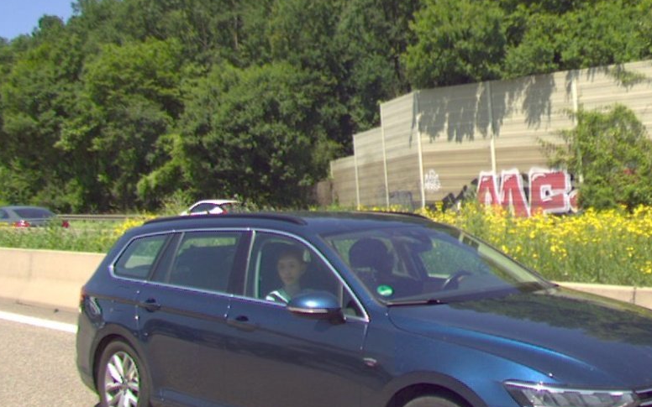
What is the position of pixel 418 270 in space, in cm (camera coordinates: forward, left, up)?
(562, -63, -44)

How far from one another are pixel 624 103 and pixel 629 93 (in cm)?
40

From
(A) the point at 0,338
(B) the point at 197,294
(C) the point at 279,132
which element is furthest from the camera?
(C) the point at 279,132

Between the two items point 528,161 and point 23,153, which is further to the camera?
point 23,153

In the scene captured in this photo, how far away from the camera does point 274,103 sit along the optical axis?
44849 mm

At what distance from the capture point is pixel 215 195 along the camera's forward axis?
56.4 metres

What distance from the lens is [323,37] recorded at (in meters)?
65.5

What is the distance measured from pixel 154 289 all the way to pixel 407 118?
103 feet

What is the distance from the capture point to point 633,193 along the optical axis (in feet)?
87.7

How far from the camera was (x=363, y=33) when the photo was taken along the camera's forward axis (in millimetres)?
64754

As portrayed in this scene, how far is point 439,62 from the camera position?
33.2 metres

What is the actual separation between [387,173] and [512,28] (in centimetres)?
971

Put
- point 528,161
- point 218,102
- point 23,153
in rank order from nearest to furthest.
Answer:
point 528,161, point 218,102, point 23,153

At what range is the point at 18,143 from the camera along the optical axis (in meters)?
71.1

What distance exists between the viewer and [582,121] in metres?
28.7

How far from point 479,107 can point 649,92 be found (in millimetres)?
7522

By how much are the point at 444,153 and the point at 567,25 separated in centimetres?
719

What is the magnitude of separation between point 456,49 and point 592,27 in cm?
540

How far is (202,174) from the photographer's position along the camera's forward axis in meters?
49.9

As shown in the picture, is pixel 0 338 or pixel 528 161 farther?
pixel 528 161

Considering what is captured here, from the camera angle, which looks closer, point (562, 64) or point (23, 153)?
point (562, 64)

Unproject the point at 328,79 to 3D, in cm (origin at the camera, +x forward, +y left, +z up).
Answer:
(6654, -41, 956)

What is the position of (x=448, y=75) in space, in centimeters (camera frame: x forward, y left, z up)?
(3259, -486, 493)
